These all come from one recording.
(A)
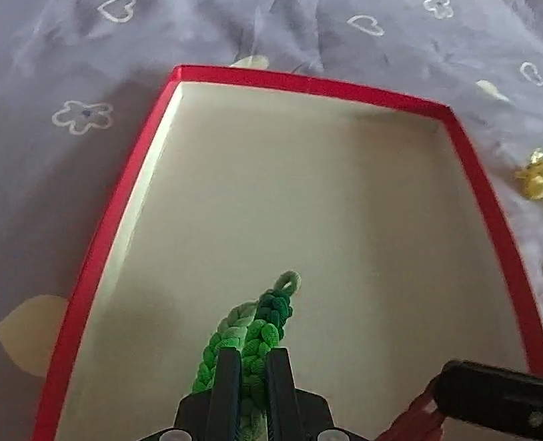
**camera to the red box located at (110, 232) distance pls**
17.9 cm

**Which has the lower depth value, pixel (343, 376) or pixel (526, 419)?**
Pixel (526, 419)

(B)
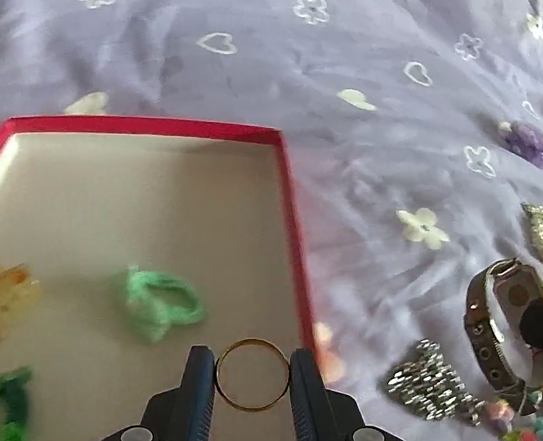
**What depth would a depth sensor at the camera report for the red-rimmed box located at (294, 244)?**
23.2 cm

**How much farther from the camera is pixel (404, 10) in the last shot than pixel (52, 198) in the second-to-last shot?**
27.9 cm

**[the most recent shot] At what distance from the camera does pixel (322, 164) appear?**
32.0 cm

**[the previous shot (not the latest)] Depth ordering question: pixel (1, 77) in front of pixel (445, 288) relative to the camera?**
No

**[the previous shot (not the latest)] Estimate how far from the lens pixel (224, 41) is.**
33.9 cm

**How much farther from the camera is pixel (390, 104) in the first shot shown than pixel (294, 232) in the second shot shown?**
6.4 cm

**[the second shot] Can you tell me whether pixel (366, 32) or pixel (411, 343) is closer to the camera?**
Pixel (411, 343)

